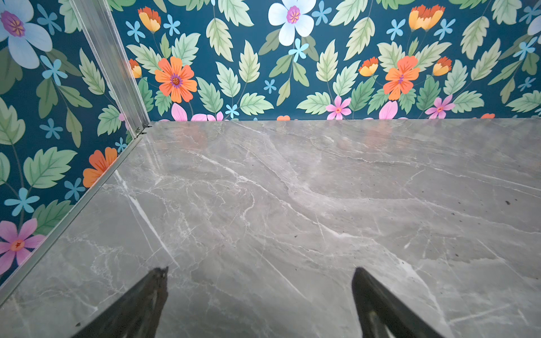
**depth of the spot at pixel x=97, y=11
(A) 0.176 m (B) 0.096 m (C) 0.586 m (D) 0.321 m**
(D)

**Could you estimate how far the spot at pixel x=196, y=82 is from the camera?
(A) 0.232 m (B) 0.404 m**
(B)

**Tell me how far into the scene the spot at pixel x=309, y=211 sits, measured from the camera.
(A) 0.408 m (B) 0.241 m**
(B)

